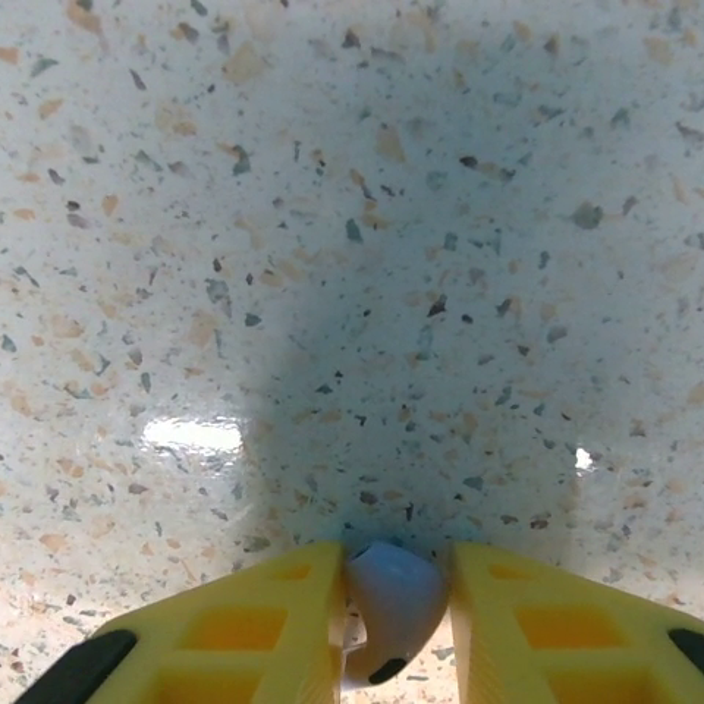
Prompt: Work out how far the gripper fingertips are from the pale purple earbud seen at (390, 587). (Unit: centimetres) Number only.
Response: 1.1

